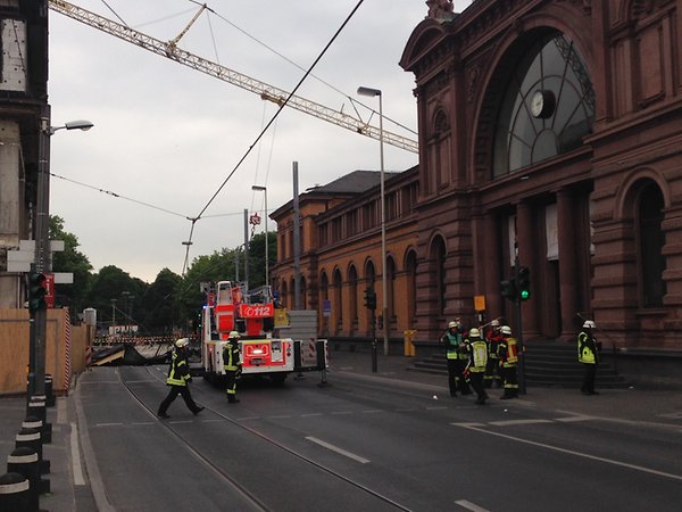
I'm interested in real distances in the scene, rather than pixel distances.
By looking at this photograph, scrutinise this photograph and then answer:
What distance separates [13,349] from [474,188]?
17.6 meters

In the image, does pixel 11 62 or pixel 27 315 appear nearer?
pixel 27 315

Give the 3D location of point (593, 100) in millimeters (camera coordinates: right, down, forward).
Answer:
(7737, -4747, 23984)

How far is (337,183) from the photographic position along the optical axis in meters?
56.8

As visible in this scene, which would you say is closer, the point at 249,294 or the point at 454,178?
the point at 249,294

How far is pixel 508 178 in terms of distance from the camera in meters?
28.3

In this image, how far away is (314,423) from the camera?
1430 centimetres

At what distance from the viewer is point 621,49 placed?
21.7 m

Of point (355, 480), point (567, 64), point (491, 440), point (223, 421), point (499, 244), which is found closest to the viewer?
point (355, 480)

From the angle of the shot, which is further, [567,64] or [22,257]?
[567,64]

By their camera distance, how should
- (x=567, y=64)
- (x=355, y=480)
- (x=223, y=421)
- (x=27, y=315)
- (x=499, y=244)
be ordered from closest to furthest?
(x=355, y=480) < (x=223, y=421) < (x=27, y=315) < (x=567, y=64) < (x=499, y=244)

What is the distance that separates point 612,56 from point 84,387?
19.2 metres

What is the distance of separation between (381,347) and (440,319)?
1001 cm

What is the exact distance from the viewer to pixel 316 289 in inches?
2180

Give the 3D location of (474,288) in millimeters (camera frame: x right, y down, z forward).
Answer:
(5225, 1267, 30672)

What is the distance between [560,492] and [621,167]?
585 inches

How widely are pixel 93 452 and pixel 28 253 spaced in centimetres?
545

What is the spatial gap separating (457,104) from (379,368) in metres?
10.9

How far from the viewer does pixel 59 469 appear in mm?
10023

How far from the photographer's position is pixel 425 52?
3316cm

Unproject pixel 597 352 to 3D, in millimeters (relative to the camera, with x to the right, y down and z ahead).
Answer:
(6309, 2364, 19297)

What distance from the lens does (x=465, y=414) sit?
51.3 feet

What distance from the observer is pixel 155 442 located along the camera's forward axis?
41.6 ft
